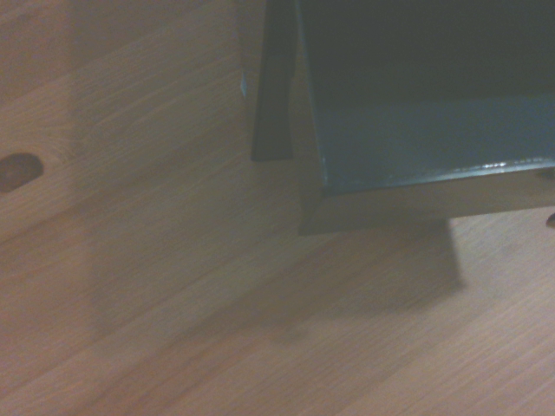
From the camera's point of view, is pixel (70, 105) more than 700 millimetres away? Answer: no
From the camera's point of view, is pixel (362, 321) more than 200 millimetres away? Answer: yes
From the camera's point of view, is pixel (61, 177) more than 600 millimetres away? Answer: no
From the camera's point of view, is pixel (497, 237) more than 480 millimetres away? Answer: no
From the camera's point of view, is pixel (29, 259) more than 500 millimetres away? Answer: no
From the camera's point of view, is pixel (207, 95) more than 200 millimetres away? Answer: yes
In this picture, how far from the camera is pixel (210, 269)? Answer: 293 millimetres from the camera.
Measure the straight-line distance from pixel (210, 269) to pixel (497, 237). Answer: Just about 168 millimetres.
